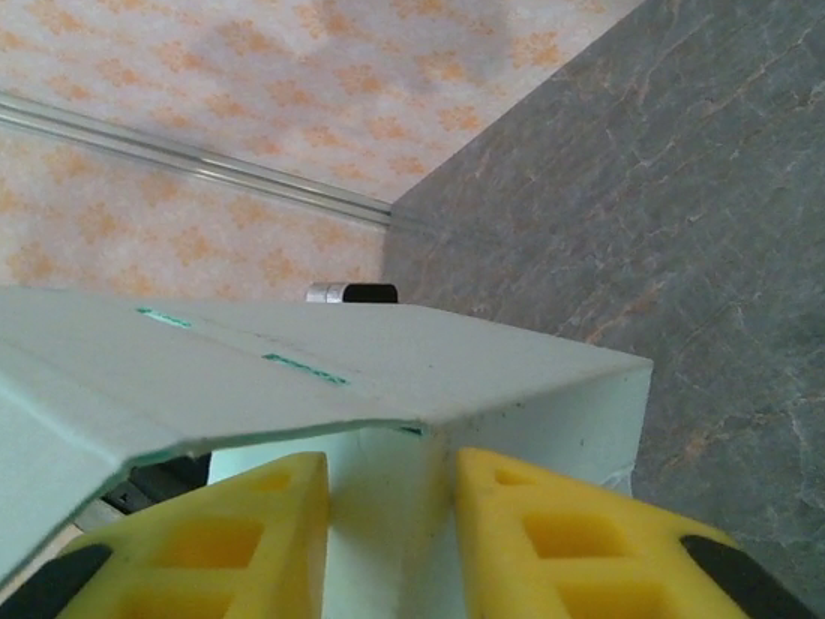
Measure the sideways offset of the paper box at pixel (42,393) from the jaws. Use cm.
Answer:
4.0cm to the left.
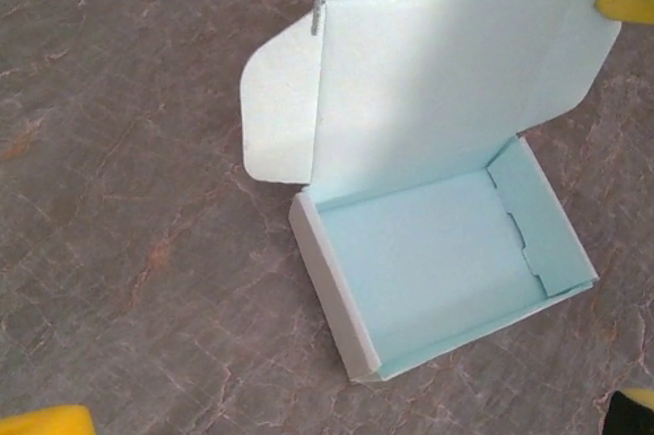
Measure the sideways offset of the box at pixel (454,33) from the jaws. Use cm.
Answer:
4.5cm to the right.
